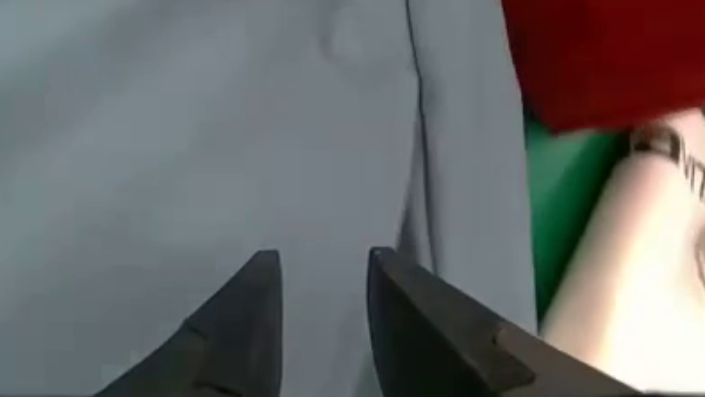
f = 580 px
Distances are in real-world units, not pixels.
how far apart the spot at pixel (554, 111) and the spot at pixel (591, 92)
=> Close to 29 millimeters.
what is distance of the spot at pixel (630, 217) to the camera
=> 324 millimeters or so.
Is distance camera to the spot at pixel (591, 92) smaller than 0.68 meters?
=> yes
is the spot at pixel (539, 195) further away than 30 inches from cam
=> no
